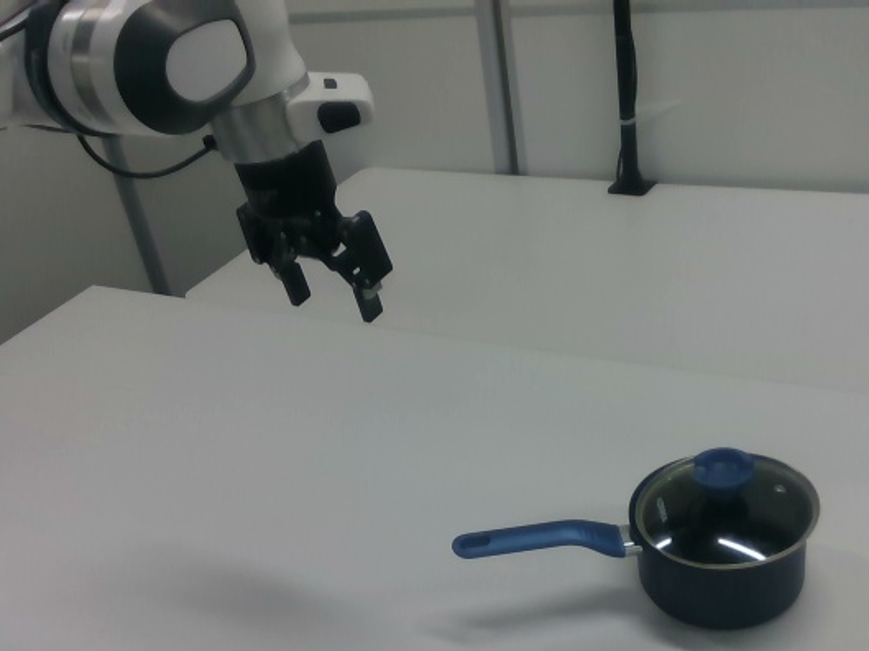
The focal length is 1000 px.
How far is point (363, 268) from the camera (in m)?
0.843
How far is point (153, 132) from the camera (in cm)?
69.5
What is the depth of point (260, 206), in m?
0.826
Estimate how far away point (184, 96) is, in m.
0.680
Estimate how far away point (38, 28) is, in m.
0.700
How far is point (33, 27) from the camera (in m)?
0.703
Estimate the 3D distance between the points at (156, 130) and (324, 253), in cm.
19.5
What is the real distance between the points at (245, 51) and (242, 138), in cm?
8.1
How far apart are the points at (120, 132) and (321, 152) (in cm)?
16.6
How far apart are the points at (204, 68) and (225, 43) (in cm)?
2.5
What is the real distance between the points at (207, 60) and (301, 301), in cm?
29.6
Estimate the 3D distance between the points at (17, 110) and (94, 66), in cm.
8.9
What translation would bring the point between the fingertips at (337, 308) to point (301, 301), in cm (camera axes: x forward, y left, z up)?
2.2, 3.8, 0.8
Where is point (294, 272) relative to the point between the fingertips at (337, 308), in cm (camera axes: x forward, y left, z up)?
0.7, 4.1, 3.4
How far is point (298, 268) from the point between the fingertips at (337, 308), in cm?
5.5
